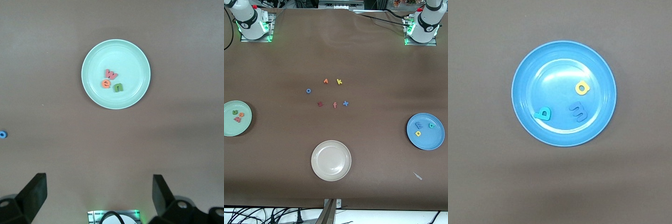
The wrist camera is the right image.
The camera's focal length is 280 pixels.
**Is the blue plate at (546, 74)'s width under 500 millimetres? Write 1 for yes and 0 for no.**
1

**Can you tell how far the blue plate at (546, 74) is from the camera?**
It's 53.2 centimetres away.

